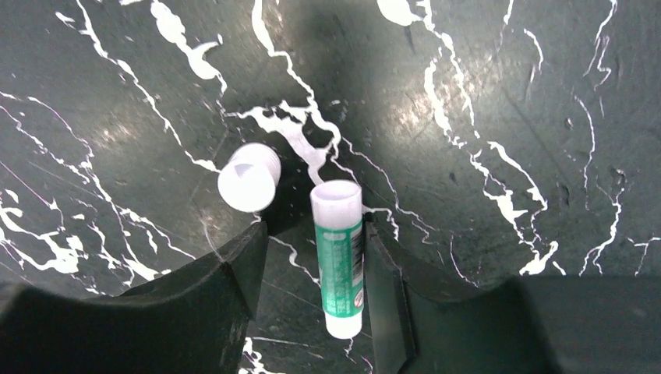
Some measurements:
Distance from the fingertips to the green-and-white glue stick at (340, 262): 2 cm.
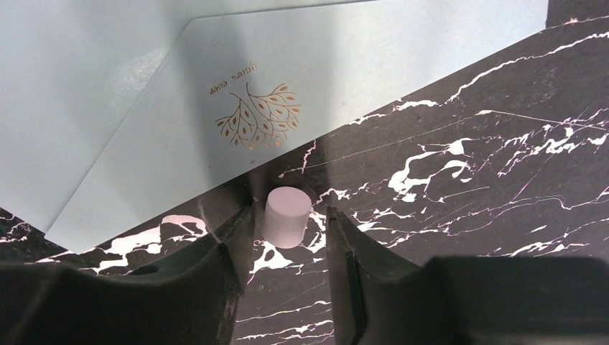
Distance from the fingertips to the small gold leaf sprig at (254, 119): 5 cm.
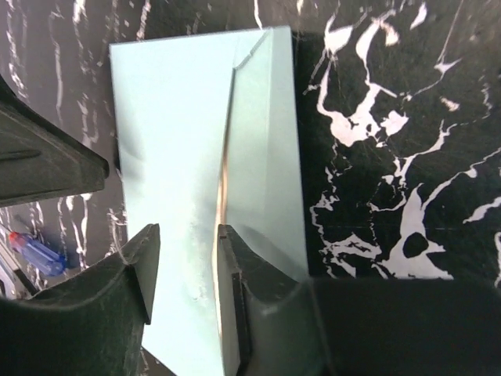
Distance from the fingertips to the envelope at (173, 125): 6 cm.
